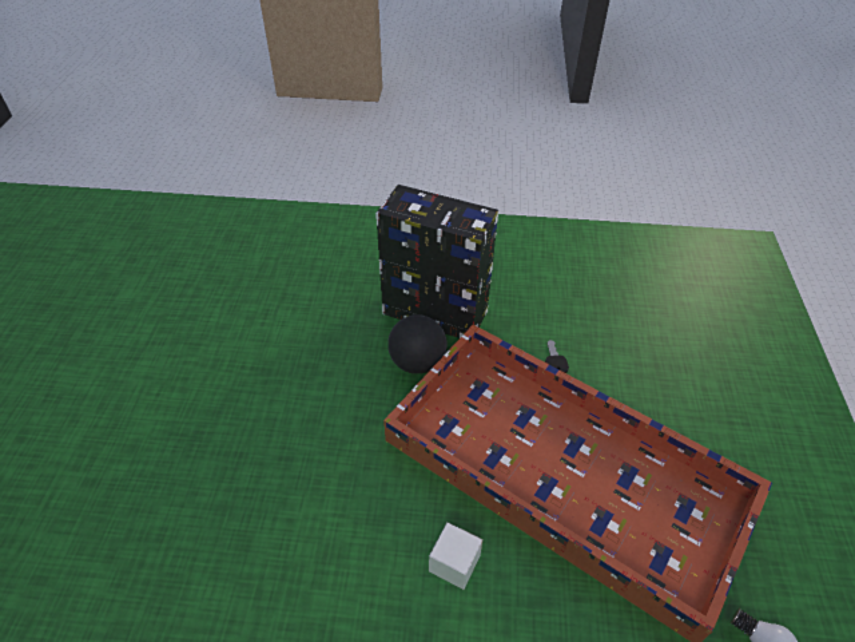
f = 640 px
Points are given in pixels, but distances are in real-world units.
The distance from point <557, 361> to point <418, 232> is 19.1cm.
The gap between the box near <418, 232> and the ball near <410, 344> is 1.8cm.
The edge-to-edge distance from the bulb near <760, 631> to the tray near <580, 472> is 1.2cm.
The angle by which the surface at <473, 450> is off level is 0 deg.
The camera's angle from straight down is 43 deg.
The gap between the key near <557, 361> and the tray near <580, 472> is 1.7cm.
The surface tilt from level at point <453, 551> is 0 deg.
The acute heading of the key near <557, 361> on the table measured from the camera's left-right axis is 86 deg.
